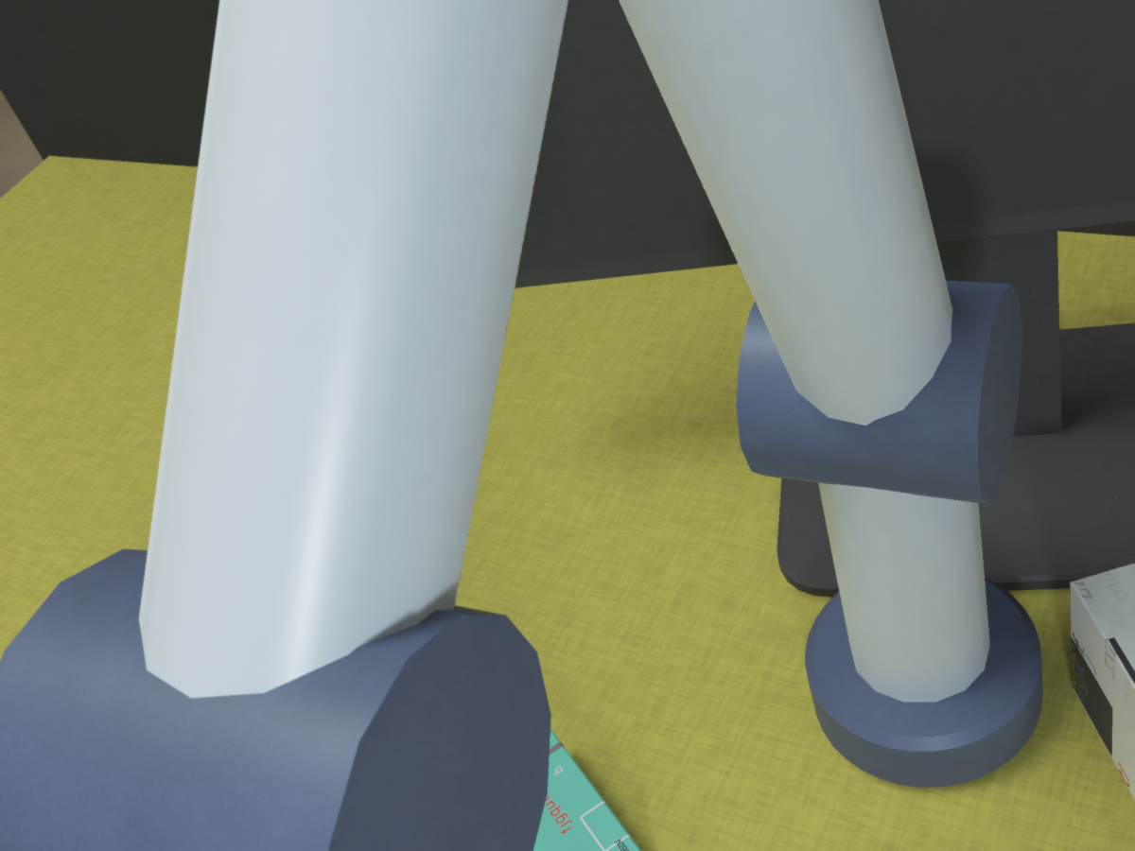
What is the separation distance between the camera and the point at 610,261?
624 mm

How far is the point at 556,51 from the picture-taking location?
0.22 m

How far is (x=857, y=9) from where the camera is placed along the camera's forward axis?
12.07 inches

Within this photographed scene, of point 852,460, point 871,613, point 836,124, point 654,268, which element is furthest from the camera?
point 654,268

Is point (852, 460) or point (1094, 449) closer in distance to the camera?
point (852, 460)

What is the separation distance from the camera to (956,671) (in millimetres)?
540

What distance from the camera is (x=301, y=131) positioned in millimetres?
206

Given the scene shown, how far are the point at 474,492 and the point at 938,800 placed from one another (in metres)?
0.39

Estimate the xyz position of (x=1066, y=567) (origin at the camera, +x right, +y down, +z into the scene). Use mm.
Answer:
(225, 64, 610)

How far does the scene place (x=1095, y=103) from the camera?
0.53 meters

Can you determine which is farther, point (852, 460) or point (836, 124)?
point (852, 460)

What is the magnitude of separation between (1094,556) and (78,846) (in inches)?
19.50

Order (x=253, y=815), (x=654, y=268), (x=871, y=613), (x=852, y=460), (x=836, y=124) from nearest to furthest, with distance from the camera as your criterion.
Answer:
1. (x=253, y=815)
2. (x=836, y=124)
3. (x=852, y=460)
4. (x=871, y=613)
5. (x=654, y=268)

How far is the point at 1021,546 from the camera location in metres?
0.62

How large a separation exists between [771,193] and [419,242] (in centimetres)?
15.2

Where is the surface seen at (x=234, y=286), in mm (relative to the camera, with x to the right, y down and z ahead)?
(-53, -22, 215)

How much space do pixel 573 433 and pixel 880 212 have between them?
431 mm

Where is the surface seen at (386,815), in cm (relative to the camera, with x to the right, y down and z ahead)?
(-3.0, 6.4, 22.2)

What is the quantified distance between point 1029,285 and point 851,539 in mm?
185

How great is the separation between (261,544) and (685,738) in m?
0.42

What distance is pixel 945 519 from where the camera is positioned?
48.1 centimetres

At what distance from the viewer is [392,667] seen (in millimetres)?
222
